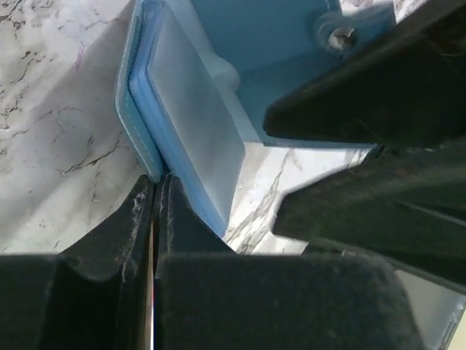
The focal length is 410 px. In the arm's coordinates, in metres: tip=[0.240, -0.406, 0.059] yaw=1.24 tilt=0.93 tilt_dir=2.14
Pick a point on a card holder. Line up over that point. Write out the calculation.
Card holder: pixel (240, 29)
Going straight down, the gripper lands at: (101, 160)
Offset right in the image ≈ 0.047 m
Offset up in the image ≈ 0.057 m
Image right, in the arm's axes = (cos(yaw), sin(yaw)) = (cos(1.24), sin(1.24)) = (0.325, 0.946)
Image up, in the arm's axes = (-sin(yaw), cos(yaw)) = (-0.946, 0.325)
Move = offset right * image right + offset up * image up = 0.047 * (0.325, 0.946) + 0.057 * (-0.946, 0.325) = (-0.039, 0.063) m
Goal = tip + move = (0.240, -0.406) + (-0.039, 0.063) = (0.201, -0.343) m
Distance to move = sqrt((-0.039)^2 + 0.063^2) = 0.074 m
Already lined up (within 0.02 m)? 0.074 >= 0.02, so no
